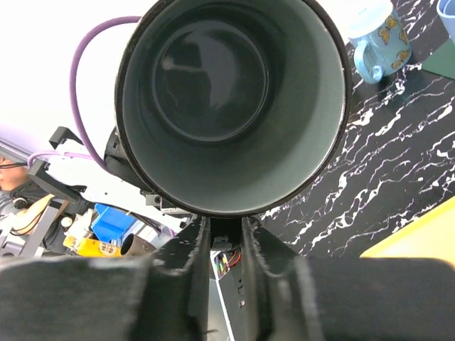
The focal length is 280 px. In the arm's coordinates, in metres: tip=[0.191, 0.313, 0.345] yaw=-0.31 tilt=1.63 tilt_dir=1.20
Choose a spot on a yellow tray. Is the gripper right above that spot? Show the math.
Yellow tray: pixel (429, 237)
Spot straight below the gripper: (226, 209)
Gap right in the picture ≈ 0.063 m
Gap up in the picture ≈ 0.102 m, ignoring height (the point only appears below the landing spot because of the viewpoint)
Picture right, in the arm's axes = (cos(yaw), sin(yaw)) = (cos(-0.31), sin(-0.31)) = (0.952, -0.305)
Picture up, in the arm's axes = (-sin(yaw), cos(yaw)) = (0.305, 0.952)
Move = gap right * picture right + gap up * picture up = 0.063 * (0.952, -0.305) + 0.102 * (0.305, 0.952) = (0.091, 0.078) m
Target = tip + move = (0.191, 0.313) + (0.091, 0.078) = (0.282, 0.391) m
Distance to move = sqrt(0.091^2 + 0.078^2) = 0.120 m
Lined up (within 0.02 m)? 0.120 >= 0.02, so no
